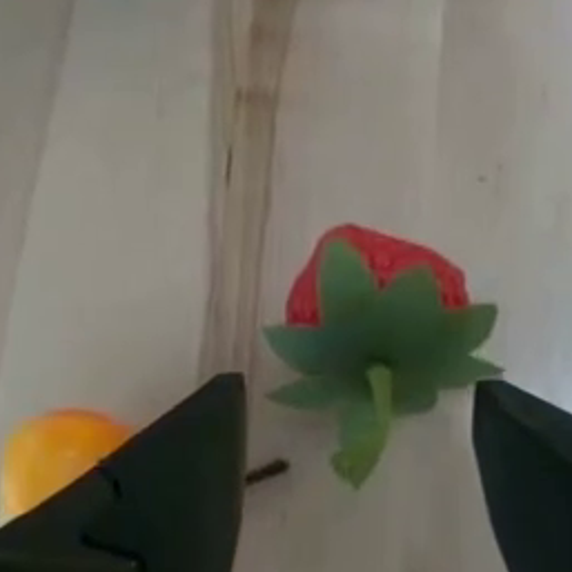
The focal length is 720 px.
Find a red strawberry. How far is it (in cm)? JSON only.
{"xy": [381, 332], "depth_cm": 11.3}
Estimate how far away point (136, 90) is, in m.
0.165
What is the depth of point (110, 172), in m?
0.161
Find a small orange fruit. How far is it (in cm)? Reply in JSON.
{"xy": [58, 444], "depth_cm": 12.6}
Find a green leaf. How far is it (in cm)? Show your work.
Pixel: (346, 277)
Edge pixels: (343, 240), (348, 313)
Size in the image = √((348 − 343)² + (313 − 240)²) = 73 px
Real size ≈ 1.1 cm
Distance = focal length × real size ÷ size in the image = 720 × 1.1 ÷ 73 = 10.8 cm
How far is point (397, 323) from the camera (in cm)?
11.1
